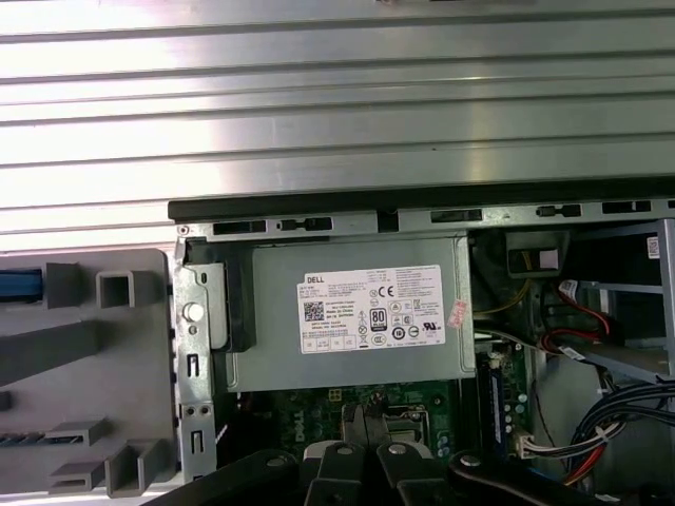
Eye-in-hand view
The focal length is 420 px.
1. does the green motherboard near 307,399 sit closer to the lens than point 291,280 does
no
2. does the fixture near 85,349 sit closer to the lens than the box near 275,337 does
no
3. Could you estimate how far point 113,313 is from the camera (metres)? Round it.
About 0.37 m from the camera.
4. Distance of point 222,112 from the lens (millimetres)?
Approximately 380 mm.
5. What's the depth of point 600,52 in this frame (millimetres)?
Approximately 390 mm.
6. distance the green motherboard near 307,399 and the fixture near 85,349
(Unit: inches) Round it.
8 in or so.
